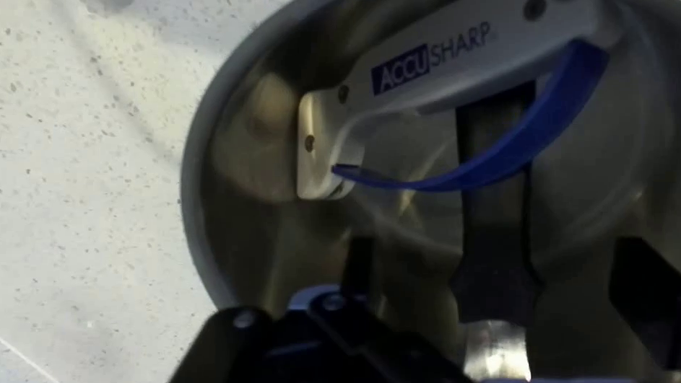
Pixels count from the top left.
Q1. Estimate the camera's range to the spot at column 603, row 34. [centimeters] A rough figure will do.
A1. 13 cm, roughly.

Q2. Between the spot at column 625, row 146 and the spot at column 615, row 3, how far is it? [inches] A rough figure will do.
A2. About 4 in.

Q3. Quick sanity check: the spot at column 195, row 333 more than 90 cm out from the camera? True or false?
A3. False.

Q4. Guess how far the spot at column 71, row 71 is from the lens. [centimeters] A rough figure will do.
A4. Looks like 28 cm.

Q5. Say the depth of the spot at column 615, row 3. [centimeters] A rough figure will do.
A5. About 13 cm.

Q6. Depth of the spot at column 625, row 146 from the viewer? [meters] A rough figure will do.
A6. 0.22 m, roughly.

